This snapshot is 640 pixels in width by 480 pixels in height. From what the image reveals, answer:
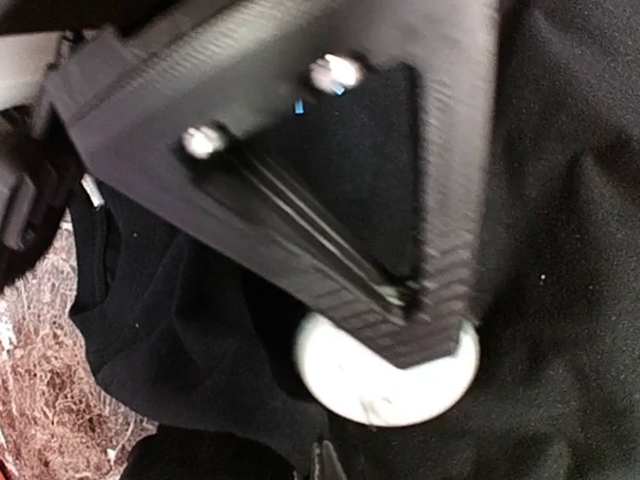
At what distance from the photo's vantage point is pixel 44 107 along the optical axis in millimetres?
79

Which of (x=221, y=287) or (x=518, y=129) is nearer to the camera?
(x=518, y=129)

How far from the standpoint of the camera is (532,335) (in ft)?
0.464

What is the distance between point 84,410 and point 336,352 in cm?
20.2

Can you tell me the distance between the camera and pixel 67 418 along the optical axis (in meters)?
0.225

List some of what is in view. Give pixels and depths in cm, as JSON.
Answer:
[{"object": "clothing", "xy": [615, 240], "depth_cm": 12.3}, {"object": "brooch", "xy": [372, 386], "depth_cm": 10.0}]

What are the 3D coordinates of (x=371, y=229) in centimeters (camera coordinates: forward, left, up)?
(17.5, -2.0, 0.4)

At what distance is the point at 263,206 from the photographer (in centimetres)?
7.6

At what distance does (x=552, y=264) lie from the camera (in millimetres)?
139

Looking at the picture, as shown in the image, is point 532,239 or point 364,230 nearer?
point 532,239

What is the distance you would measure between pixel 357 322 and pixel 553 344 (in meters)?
0.092

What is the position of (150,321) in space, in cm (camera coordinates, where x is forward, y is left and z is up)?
(18.1, 7.5, -3.6)

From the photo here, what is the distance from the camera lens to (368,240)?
17.6 centimetres

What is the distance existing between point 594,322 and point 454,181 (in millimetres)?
100

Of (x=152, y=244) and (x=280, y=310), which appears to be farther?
(x=152, y=244)

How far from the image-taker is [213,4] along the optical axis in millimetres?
49

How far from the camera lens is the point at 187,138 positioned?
59 mm

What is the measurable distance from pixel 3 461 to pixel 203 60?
1.192 feet
